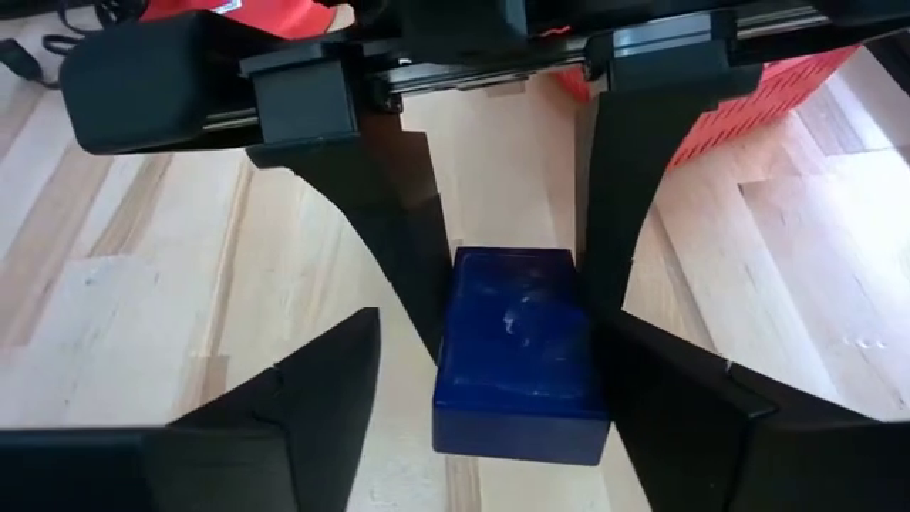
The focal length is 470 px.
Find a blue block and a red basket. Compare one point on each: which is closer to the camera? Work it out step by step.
Blue block: at (519, 410), depth ≈ 8.9 cm
Red basket: at (794, 77), depth ≈ 19.5 cm
Depths: 8.9 < 19.5
Closer: blue block
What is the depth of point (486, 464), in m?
0.171
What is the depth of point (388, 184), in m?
0.104
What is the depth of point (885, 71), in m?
0.239
